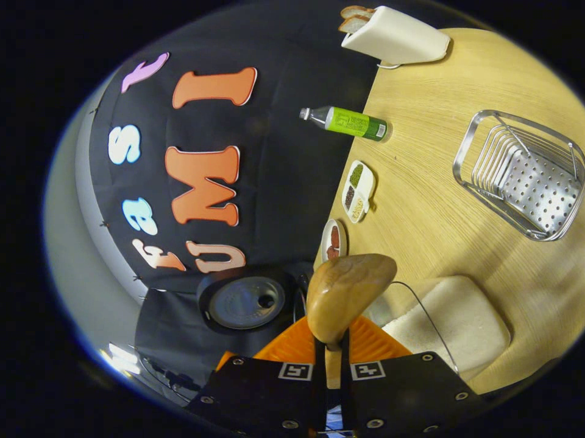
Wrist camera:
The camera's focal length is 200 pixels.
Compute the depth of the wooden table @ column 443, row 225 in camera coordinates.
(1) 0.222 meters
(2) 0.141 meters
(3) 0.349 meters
1
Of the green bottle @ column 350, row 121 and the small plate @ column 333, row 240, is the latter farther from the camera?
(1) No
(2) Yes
2
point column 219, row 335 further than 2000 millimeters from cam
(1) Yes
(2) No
2
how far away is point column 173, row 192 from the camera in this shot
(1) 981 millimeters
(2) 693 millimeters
2
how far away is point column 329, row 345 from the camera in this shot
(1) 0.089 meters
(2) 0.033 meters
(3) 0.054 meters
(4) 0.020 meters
1
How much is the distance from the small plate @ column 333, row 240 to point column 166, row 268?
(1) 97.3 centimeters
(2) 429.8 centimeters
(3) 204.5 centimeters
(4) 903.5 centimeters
1
